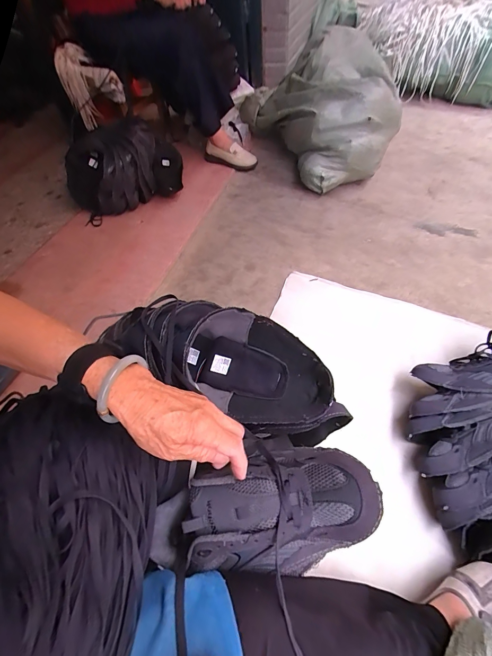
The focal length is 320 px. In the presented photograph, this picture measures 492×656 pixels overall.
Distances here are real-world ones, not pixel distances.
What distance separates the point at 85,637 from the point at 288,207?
1.280 m

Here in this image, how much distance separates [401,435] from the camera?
0.720 meters

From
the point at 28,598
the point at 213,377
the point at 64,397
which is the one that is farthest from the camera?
the point at 213,377

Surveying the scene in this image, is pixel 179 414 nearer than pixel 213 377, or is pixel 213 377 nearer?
pixel 179 414

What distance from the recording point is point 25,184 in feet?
4.822

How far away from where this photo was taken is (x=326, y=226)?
117.4 centimetres

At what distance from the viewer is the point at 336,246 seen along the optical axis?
1114mm

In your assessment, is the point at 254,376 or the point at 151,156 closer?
the point at 254,376

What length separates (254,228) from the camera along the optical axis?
3.997 ft

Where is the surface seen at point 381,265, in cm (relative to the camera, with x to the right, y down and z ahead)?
(45.4, -20.9, 105.9)

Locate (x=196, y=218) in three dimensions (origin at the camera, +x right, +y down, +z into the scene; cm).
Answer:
(-19.7, -43.5, 125.5)

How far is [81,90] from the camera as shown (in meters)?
1.401

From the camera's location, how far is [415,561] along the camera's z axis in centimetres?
59.4

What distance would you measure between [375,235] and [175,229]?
736 millimetres

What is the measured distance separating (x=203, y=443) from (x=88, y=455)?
123 mm

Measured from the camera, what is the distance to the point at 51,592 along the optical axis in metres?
0.242

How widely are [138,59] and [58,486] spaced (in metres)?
1.649

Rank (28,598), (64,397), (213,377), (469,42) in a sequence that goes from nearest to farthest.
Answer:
1. (28,598)
2. (64,397)
3. (213,377)
4. (469,42)

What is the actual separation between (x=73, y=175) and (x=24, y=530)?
1.399 metres

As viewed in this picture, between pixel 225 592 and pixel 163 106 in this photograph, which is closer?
pixel 225 592

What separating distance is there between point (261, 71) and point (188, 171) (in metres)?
1.019

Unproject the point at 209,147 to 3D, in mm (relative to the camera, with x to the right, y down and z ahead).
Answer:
(-162, -810, 1414)

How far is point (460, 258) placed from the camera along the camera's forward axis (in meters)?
1.071
